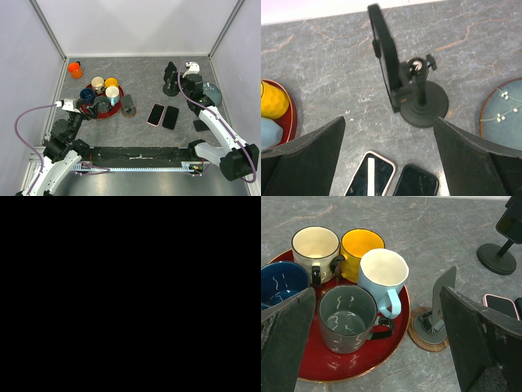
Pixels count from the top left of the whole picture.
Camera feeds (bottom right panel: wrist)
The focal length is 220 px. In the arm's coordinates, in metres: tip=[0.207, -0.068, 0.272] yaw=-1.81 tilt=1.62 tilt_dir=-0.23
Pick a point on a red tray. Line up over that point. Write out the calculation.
Red tray: pixel (338, 367)
Going straight down, the gripper lands at: (347, 389)
Offset right in the image: about -0.018 m
Offset up in the image: about 0.030 m
Image right, in the arm's axes = (cos(yaw), sin(yaw)) = (cos(-1.81), sin(-1.81)) = (-0.237, -0.972)
Image up, in the arm's axes = (-sin(yaw), cos(yaw)) = (0.972, -0.237)
Move = offset right * image right + offset up * image up = -0.018 * (-0.237, -0.972) + 0.030 * (0.972, -0.237) = (0.033, 0.010) m
New position = tip + move = (0.207, -0.068) + (0.033, 0.010) = (0.240, -0.058) m
Length of the move = sqrt(0.033^2 + 0.010^2) = 0.034 m
Lined up before moving (within 0.02 m)? 0.034 >= 0.02, so no
